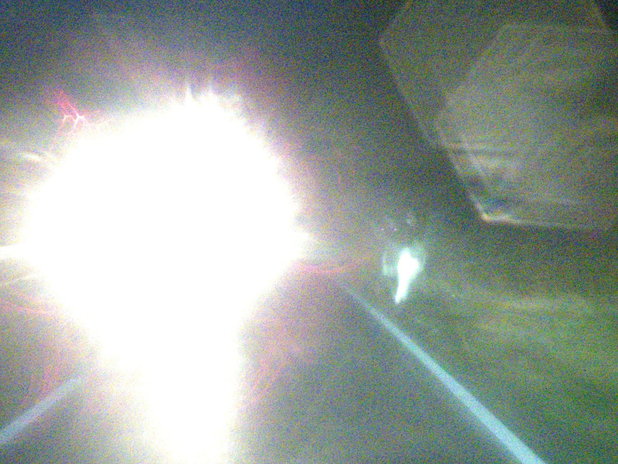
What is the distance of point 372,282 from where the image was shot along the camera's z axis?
3212 cm

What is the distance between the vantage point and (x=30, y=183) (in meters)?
50.7

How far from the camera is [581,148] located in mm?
28909

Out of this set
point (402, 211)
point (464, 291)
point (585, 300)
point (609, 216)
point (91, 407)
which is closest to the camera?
point (91, 407)

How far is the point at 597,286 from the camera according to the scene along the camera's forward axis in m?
20.3

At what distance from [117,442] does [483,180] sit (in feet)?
86.7

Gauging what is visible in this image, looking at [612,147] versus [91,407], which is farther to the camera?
[612,147]

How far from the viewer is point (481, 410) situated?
39.0 feet

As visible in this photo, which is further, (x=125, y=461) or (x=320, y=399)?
(x=320, y=399)

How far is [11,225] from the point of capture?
40653 millimetres

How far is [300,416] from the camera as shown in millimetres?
11463

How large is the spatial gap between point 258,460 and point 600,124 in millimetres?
21213

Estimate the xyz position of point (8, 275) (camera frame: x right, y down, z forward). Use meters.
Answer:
(-6.94, 0.98, 34.34)

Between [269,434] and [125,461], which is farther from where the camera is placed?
[269,434]

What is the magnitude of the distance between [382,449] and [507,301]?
1396 cm

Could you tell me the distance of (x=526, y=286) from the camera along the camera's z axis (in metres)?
23.9

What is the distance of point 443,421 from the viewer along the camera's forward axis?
10958 mm

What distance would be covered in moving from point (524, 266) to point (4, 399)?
14553mm

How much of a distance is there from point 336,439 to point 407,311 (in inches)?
503

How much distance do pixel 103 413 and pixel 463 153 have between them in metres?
33.2

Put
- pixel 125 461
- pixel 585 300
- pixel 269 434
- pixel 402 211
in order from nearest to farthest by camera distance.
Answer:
pixel 125 461, pixel 269 434, pixel 585 300, pixel 402 211

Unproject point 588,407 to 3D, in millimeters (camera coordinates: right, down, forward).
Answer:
(2281, 1418, 12105)

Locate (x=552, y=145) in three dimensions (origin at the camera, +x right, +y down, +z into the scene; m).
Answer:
(5.42, -1.92, 33.08)
